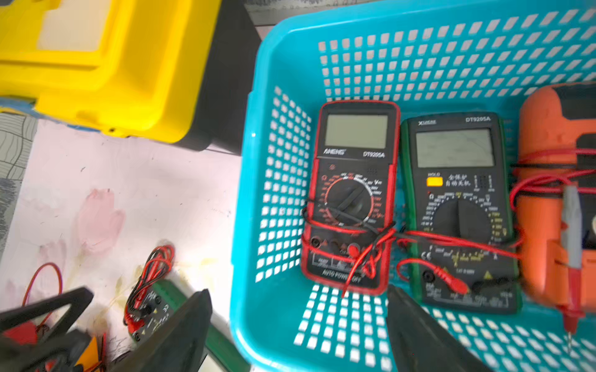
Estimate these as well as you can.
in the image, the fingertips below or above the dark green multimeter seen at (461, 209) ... Below
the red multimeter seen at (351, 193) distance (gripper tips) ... 13.4 centimeters
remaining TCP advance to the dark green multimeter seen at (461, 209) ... 9.3 centimeters
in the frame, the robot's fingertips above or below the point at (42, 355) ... Above
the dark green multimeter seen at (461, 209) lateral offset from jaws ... Right by 14.5 centimeters
